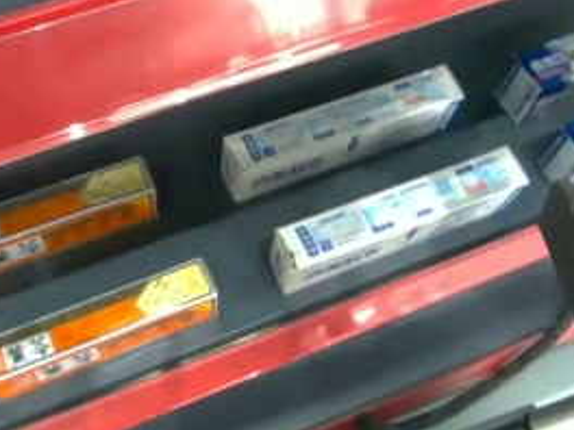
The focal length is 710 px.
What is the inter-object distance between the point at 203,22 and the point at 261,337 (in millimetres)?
411

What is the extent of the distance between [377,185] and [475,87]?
155 millimetres

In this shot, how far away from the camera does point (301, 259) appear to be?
0.563 m

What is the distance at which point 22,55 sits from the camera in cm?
18.9

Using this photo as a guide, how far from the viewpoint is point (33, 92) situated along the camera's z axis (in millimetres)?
196

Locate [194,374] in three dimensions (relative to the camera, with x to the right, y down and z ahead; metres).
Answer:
(-0.076, 0.131, 0.573)

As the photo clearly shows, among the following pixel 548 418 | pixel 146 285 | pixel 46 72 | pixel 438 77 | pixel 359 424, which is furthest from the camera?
pixel 359 424

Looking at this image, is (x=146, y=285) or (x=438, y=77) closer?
(x=146, y=285)

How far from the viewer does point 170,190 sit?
24.60 inches

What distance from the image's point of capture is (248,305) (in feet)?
1.938

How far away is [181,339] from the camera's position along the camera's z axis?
567 mm

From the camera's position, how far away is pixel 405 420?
3.264ft

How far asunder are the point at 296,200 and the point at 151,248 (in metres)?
0.136

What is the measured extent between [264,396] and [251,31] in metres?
0.770

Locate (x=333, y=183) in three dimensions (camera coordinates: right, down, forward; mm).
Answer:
(41, -28, 649)

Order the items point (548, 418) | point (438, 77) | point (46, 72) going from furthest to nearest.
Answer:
point (438, 77)
point (548, 418)
point (46, 72)

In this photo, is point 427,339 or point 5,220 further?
point 427,339

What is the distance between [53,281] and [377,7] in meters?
0.423

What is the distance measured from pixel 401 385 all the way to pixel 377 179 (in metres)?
0.417

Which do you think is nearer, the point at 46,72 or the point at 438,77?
the point at 46,72

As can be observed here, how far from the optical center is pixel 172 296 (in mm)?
544

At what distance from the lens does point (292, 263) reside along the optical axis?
56.6 centimetres

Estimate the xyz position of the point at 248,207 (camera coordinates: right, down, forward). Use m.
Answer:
(-0.034, -0.006, 0.629)
